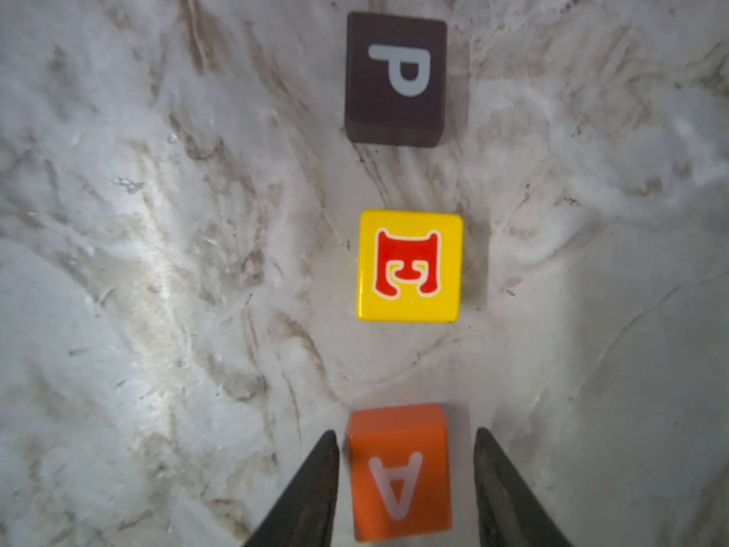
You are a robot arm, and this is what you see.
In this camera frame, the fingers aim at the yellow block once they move up.
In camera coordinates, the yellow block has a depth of 84 mm.
